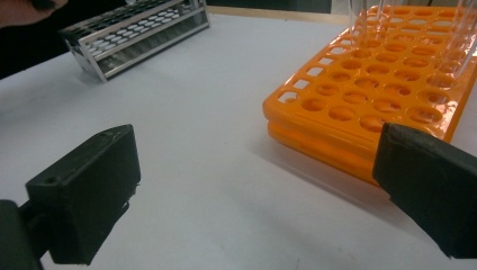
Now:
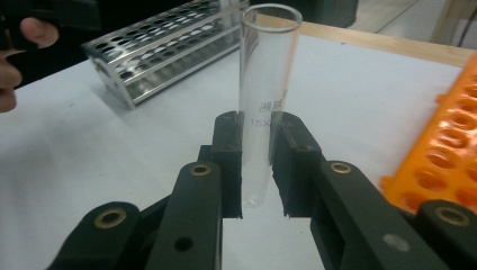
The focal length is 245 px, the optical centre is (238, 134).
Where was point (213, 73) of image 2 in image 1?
[175, 52]
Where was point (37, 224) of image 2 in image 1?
[20, 163]
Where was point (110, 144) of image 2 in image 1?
[84, 107]
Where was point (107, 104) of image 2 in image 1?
[83, 81]
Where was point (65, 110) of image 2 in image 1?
[47, 89]
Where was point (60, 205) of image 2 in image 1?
[39, 149]
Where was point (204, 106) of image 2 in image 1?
[164, 74]
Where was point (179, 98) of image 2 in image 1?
[144, 71]
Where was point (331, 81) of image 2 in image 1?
[271, 48]
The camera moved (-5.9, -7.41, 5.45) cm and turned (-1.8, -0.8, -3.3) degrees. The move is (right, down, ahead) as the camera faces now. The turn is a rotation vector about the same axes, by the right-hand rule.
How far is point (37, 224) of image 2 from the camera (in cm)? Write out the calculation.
In image 1: (20, 163)
Lens distortion: small
Corrected for the turn = (20, 163) rotated by (1.8, 0.8, 3.3) degrees = (26, 143)
Disparity in y = 143 - 224 = -81 px
Pixels from centre = 143 - 134 = 9 px
Depth = (focal length · move down - pixels from centre · move ahead) / disparity = (245 · (-7.41) - 9 · 5.45) / (-81) = (-1815.45 - 49.05) / (-81) = -1864.5 / (-81) = 23.0 cm
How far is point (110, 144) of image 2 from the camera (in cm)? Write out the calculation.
In image 1: (84, 107)
Lens distortion: small
Corrected for the turn = (84, 107) rotated by (1.8, 0.8, 3.3) degrees = (90, 91)
Disparity in y = 91 - 144 = -53 px
Pixels from centre = 91 - 134 = -43 px
Depth = (focal length · move down - pixels from centre · move ahead) / disparity = (245 · (-7.41) - (-43) · 5.45) / (-53) = (-1815.45 - (-234.35)) / (-53) = -1581.1 / (-53) = 29.8 cm
